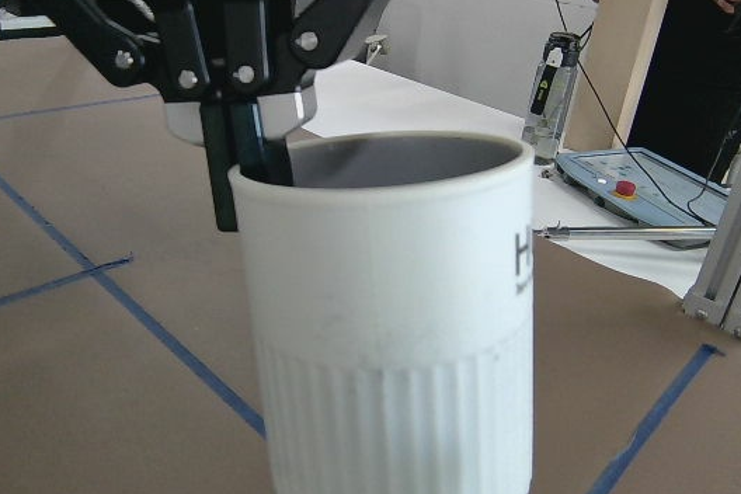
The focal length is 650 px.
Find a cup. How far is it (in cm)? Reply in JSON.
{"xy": [389, 315], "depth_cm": 15.7}
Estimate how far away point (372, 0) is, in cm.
16.8
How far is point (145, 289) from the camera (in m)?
0.537
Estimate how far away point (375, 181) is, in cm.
22.2
